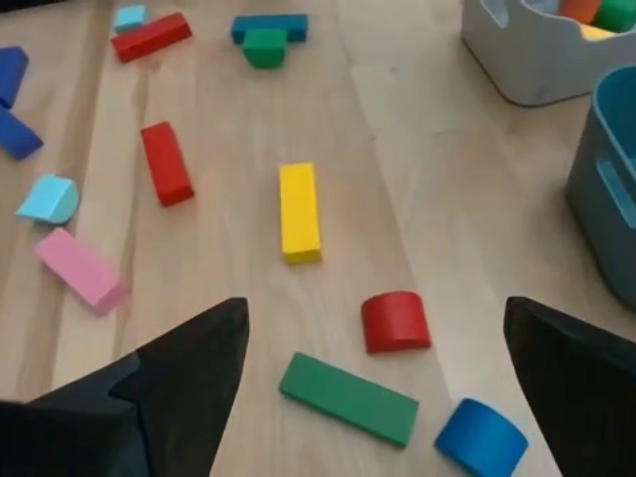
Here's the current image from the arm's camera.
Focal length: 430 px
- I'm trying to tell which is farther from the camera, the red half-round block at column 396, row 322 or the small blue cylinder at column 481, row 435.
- My answer is the red half-round block.
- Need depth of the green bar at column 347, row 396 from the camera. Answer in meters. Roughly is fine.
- 0.23 m from the camera.
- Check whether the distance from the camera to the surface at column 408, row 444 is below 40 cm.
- yes
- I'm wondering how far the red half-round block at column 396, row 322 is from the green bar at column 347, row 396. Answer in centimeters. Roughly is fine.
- I get 5 cm.
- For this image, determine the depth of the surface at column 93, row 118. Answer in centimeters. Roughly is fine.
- Approximately 39 cm.
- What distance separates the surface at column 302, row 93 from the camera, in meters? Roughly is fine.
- Roughly 0.38 m from the viewpoint.
